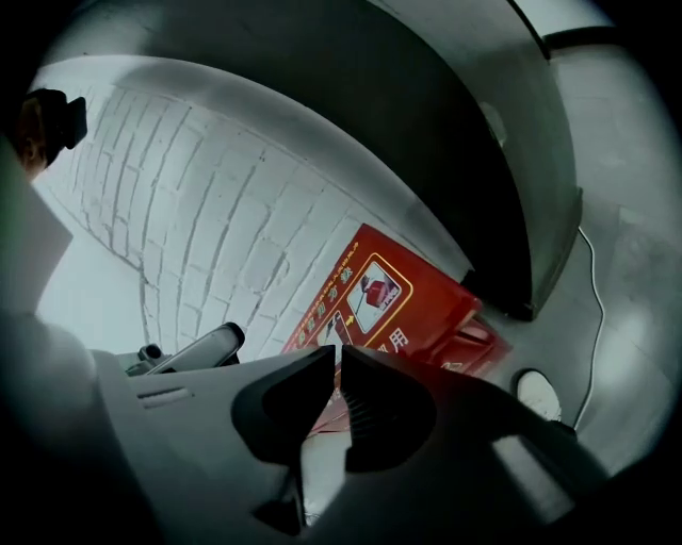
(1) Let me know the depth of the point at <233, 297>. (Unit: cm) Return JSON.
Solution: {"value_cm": 32.5}
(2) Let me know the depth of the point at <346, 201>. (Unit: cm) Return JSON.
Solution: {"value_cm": 29.1}
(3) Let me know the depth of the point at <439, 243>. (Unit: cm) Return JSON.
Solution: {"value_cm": 36.6}
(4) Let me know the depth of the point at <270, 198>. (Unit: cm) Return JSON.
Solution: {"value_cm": 25.9}
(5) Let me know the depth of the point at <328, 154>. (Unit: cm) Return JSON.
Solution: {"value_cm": 23.4}
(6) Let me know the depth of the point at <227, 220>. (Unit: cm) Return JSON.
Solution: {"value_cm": 25.6}
